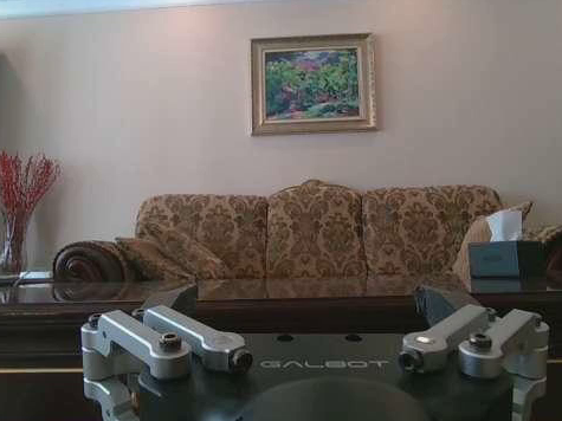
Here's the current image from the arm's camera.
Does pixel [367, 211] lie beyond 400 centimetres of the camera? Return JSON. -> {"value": false}
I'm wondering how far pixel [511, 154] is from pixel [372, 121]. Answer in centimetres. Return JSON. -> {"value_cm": 86.2}
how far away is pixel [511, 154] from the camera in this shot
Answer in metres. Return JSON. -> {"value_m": 2.752}
